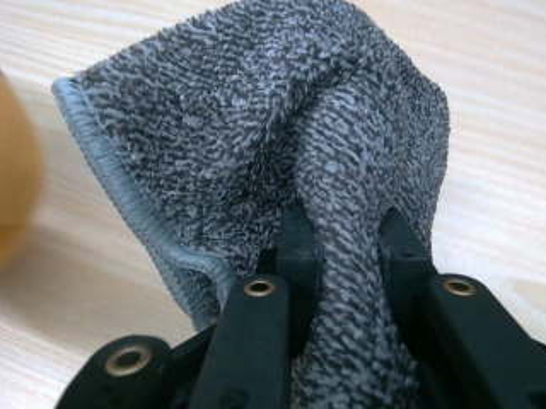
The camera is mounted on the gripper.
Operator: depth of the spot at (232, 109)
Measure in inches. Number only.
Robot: 4
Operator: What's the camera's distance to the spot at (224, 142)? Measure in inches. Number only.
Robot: 4
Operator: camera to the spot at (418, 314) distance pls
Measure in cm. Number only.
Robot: 7
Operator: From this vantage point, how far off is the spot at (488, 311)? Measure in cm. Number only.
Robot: 6
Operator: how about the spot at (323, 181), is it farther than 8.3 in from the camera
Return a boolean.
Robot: False
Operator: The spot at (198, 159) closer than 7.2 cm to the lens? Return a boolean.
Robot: False
